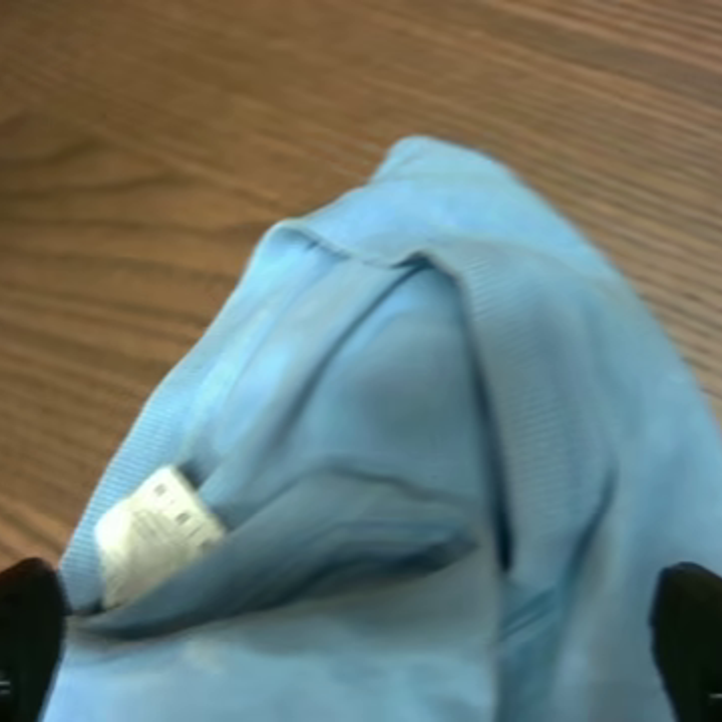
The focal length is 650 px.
Could you tell me the width of the small white tag near column 159, row 528 in cm? Tell me briefly. Answer: About 2.8 cm, judging by the image.
Need depth of the small white tag near column 159, row 528 from the camera. I need it in cm. Tell me briefly. Answer: About 15.9 cm from the camera.
